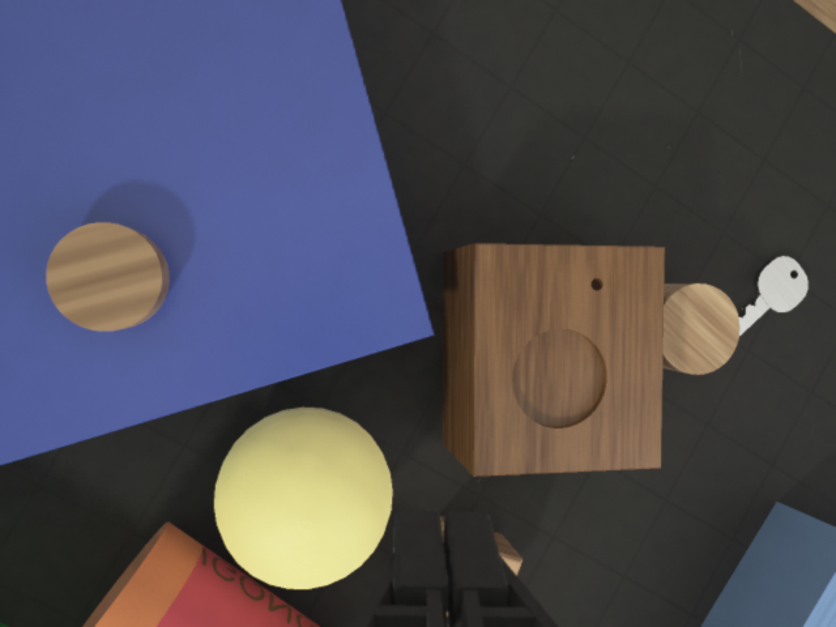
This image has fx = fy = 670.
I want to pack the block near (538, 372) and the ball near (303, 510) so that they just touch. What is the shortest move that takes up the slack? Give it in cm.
3
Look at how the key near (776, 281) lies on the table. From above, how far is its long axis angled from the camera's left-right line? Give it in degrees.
40
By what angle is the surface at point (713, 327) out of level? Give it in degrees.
0
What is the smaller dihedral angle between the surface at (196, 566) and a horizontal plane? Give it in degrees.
73
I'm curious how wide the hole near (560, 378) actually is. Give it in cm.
3
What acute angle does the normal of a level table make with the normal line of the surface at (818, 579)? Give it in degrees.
90
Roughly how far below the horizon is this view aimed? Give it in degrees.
80
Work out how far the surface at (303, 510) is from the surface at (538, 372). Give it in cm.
9
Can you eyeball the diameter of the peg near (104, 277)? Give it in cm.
3
